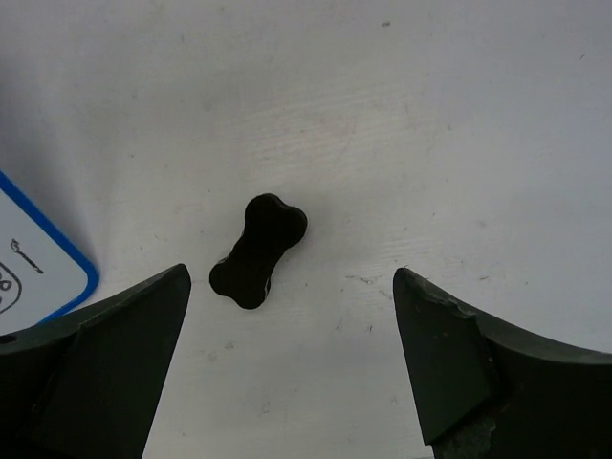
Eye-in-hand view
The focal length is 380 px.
How far does the hand need to go straight ahead to be even with the black eraser block at [274, 225]? Roughly is fine. Answer in a sentence.
Answer: The forward distance from the fingertips along the tool axis to the black eraser block at [274, 225] is 7cm.
Measure how far the whiteboard at [48, 276] is from the gripper's fingertips. Roughly is fine. Answer in a sentence.
Answer: From the fingertips, the distance to the whiteboard at [48, 276] comes to 21cm.
Should the hand be moved left or right to match up with the black eraser block at [274, 225]? Answer in a sentence.
Answer: The lateral correction needed for the black eraser block at [274, 225] is to the left.
